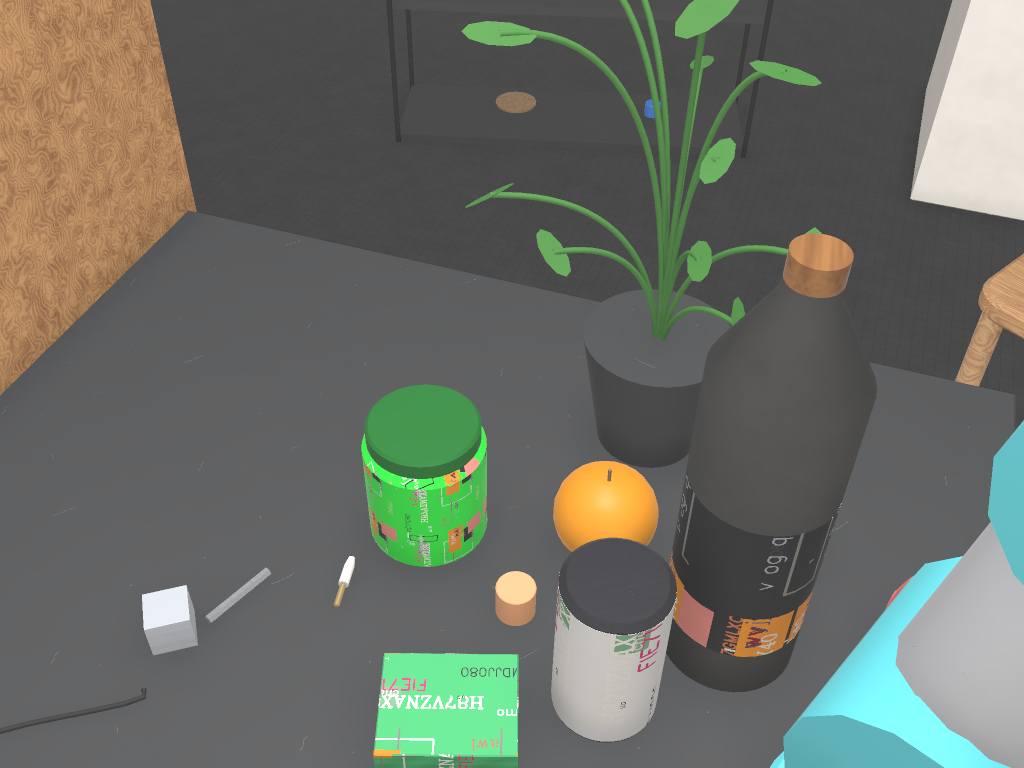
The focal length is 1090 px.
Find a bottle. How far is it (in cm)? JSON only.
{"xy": [768, 471], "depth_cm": 55.5}
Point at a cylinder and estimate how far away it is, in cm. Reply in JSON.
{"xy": [515, 598], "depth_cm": 71.1}
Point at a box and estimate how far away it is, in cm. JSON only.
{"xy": [447, 711], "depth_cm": 64.7}
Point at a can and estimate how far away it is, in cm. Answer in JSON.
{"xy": [611, 637], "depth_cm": 58.6}
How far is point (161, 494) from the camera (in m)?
0.808
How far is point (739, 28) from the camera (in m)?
2.819
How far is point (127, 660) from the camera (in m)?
0.703
